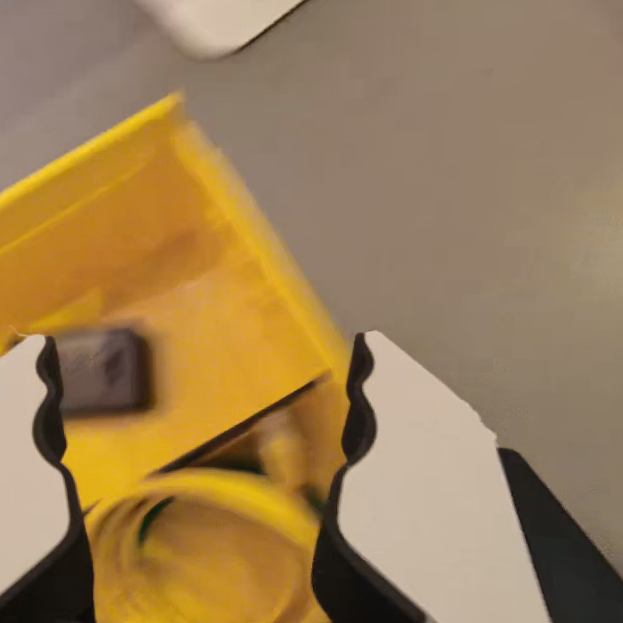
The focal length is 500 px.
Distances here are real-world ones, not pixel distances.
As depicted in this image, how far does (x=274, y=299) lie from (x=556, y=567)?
0.25m

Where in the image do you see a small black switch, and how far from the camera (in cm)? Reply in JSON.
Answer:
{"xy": [102, 379], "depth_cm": 26.8}

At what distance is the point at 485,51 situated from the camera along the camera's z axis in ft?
1.22

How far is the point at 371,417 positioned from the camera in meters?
0.10

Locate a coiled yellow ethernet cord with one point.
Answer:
(203, 561)

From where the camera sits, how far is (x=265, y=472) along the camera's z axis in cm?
24.1

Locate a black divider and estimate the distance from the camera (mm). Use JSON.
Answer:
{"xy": [241, 427], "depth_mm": 228}

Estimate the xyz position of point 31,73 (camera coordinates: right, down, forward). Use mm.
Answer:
(-210, -174, 353)

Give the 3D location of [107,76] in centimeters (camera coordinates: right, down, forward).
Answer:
(-15.1, -16.7, 35.5)

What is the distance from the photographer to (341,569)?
0.07 metres

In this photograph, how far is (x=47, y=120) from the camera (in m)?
0.34

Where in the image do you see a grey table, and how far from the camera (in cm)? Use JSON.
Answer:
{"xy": [510, 229], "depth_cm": 33.7}

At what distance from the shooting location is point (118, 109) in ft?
1.14

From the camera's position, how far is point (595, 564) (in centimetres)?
7.4

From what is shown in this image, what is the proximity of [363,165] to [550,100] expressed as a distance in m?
0.12

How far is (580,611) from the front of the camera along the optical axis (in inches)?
2.62
